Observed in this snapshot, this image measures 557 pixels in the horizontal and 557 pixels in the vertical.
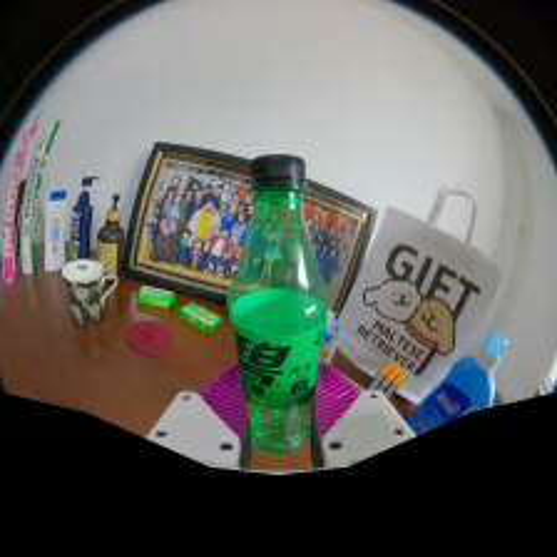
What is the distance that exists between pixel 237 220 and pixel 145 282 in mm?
281

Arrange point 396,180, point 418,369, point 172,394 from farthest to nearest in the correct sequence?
point 396,180
point 418,369
point 172,394

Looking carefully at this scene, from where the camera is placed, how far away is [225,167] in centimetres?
46.2

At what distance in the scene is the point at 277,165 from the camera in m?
0.083

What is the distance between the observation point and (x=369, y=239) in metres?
0.546

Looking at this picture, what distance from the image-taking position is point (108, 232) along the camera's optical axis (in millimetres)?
360

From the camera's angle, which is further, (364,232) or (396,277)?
(364,232)

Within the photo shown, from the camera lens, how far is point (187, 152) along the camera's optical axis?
1.382ft

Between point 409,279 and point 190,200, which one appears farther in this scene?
point 190,200

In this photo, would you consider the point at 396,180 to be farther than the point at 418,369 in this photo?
Yes

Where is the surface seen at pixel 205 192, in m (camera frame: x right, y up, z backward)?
(-0.176, 0.203, -0.473)

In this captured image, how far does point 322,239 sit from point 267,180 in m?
0.481

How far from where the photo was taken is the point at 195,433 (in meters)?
0.065

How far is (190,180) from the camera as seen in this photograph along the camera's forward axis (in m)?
0.461

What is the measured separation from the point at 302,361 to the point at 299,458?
0.227 meters

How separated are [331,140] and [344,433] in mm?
649

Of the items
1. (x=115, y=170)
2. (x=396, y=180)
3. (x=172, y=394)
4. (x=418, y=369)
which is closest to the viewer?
(x=172, y=394)

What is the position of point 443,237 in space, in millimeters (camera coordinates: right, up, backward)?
(326, 79, -331)

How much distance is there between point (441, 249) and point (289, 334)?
409 mm

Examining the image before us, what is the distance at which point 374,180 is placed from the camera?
57.3 cm

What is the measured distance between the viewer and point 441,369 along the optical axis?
31.5cm

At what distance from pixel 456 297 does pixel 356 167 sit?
449mm

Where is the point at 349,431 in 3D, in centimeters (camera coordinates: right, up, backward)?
(2.9, -6.3, -6.9)
